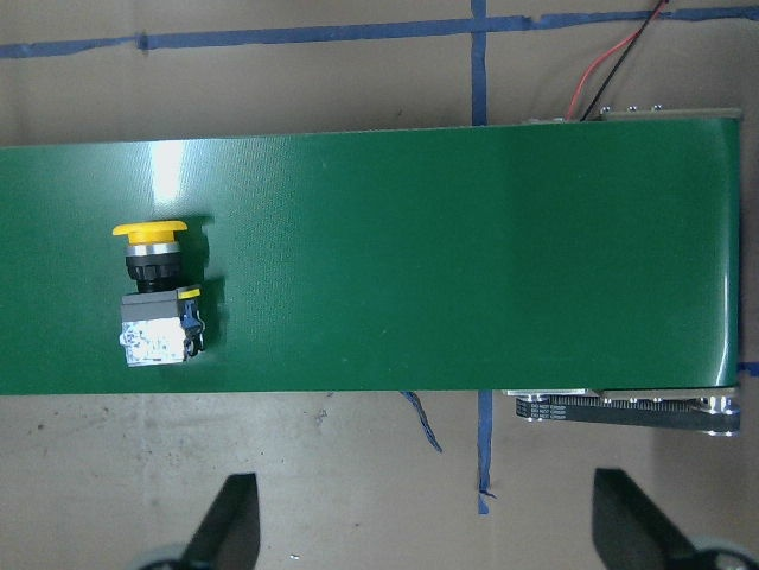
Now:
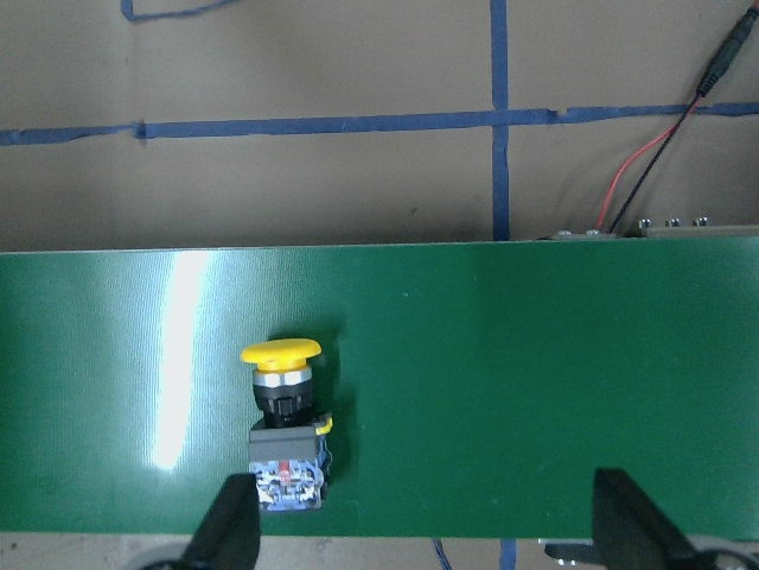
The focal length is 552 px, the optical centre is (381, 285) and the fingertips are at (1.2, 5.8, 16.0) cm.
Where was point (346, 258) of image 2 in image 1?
[321, 144]
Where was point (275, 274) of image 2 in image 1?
[252, 162]
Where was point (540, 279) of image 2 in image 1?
[507, 160]
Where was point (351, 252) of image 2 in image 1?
[325, 139]
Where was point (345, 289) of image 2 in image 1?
[322, 173]
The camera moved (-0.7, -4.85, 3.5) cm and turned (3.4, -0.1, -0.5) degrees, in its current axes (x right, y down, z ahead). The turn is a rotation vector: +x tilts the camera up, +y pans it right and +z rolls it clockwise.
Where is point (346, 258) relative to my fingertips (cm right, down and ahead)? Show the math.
Same point in image 1: (321, 144)
Lens distortion: small
With the camera's turn undone = (321, 144) rotated by (-3.4, 0.1, 0.5) degrees = (324, 178)
Parallax in y = 178 - 258 = -80 px
Pixels from centre = 178 - 285 = -107 px
Depth = (focal length · move down - pixels from centre · move ahead) / parallax = (552 · (-4.85) - (-107) · 3.5) / (-80) = (-2677.2 - (-374.5)) / (-80) = -2302.7 / (-80) = 28.8 cm
Right of the camera = (x - centre x) · depth / focal length = (346 - 381) · 28.8 / 552 = -1.8 cm
Down from the camera = (y - centre y) · depth / focal length = (258 - 285) · 28.8 / 552 = -1.4 cm
From the fingertips = (right, down, depth) - fingertips = (-1.8, -1.4, 28.8) - (1.2, 5.8, 16.0) = (-3.0, -7.2, 12.8) cm
Would closing now pinch that exact spot? no
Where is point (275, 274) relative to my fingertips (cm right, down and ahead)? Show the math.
Same point in image 1: (252, 162)
Lens distortion: small
With the camera's turn undone = (252, 162) rotated by (-3.4, 0.1, 0.5) degrees = (255, 195)
Parallax in y = 195 - 274 = -79 px
Pixels from centre = 195 - 285 = -90 px
Depth = (focal length · move down - pixels from centre · move ahead) / parallax = (552 · (-4.85) - (-90) · 3.5) / (-79) = (-2677.2 - (-315)) / (-79) = -2362.2 / (-79) = 29.9 cm
Right of the camera = (x - centre x) · depth / focal length = (275 - 381) · 29.9 / 552 = -5.7 cm
Down from the camera = (y - centre y) · depth / focal length = (274 - 285) · 29.9 / 552 = -0.6 cm
From the fingertips = (right, down, depth) - fingertips = (-5.7, -0.6, 29.9) - (1.2, 5.8, 16.0) = (-6.9, -6.4, 13.9) cm
Would closing now pinch that exact spot? no
